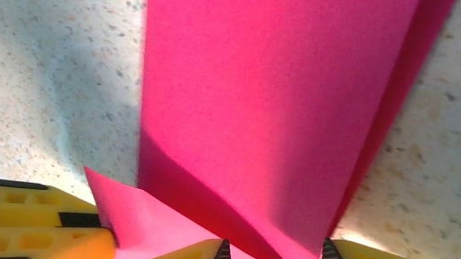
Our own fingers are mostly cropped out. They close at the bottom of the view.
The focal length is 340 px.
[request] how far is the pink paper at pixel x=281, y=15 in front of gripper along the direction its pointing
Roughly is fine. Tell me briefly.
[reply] Roughly 1 inch.
